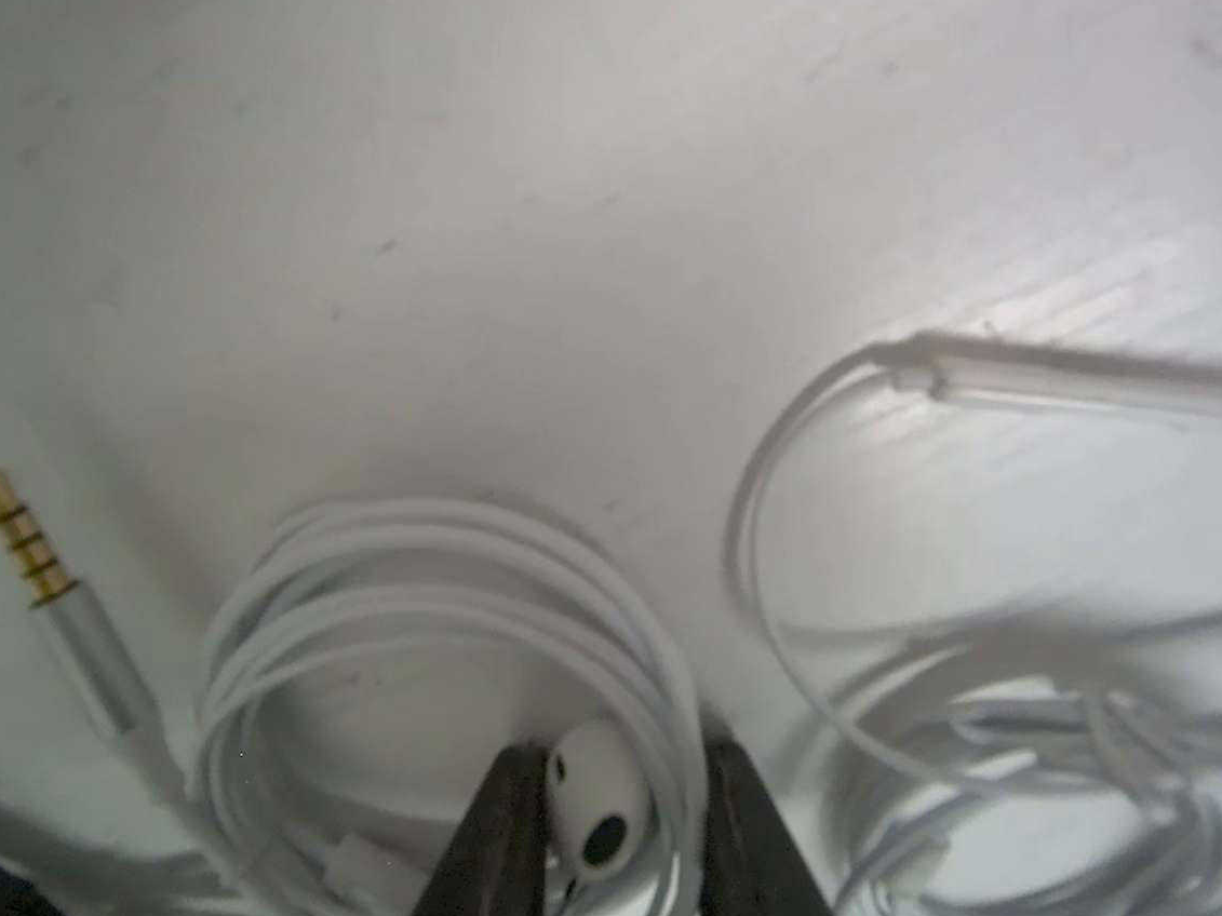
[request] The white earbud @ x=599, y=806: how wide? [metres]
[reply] 0.012 metres
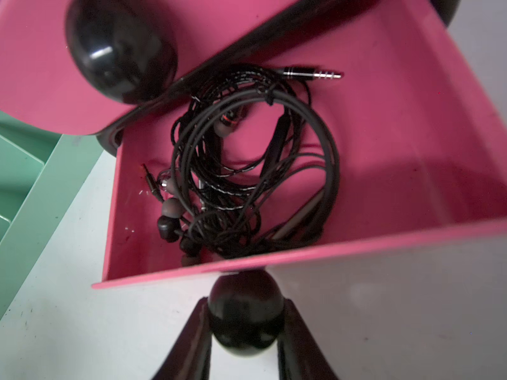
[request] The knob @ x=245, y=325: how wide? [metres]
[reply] 0.029 metres
